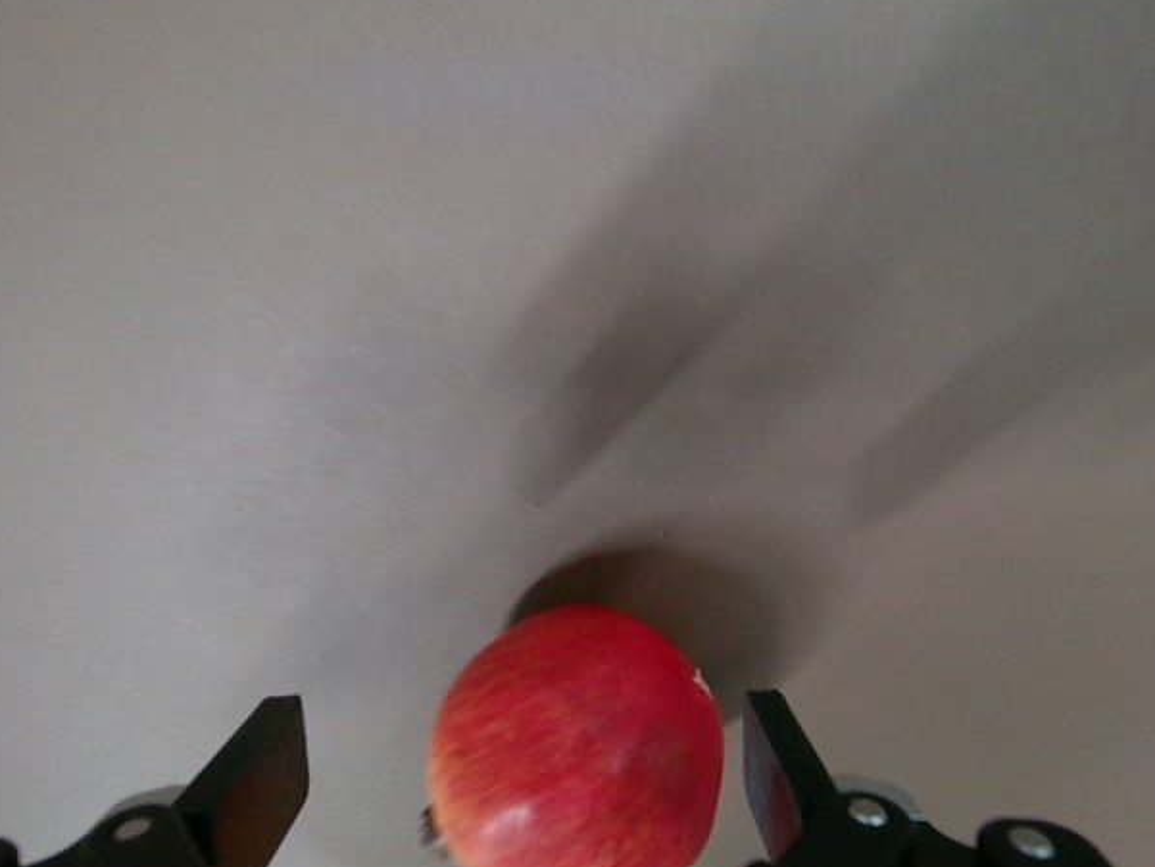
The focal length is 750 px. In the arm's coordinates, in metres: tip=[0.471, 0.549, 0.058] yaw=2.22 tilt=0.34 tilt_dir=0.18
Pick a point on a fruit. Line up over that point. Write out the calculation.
Fruit: pixel (575, 752)
Spot straight below the gripper: (531, 692)
Error right in the image ≈ 0.012 m
Error up in the image ≈ -0.006 m
Image right, in the arm's axes = (cos(yaw), sin(yaw)) = (cos(2.22), sin(2.22)) = (-0.605, 0.797)
Image up, in the arm's axes = (-sin(yaw), cos(yaw)) = (-0.797, -0.605)
Move = error right · image right + error up · image up = 0.012 · (-0.605, 0.797) + (-0.006) · (-0.797, -0.605) = (-0.002, 0.013) m
New position = tip + move = (0.471, 0.549) + (-0.002, 0.013) = (0.469, 0.562) m
Distance to move = √((-0.002)² + 0.013²) = 0.013 m
Lined up before the move (within 0.02 m)? 0.013 < 0.02, so yes
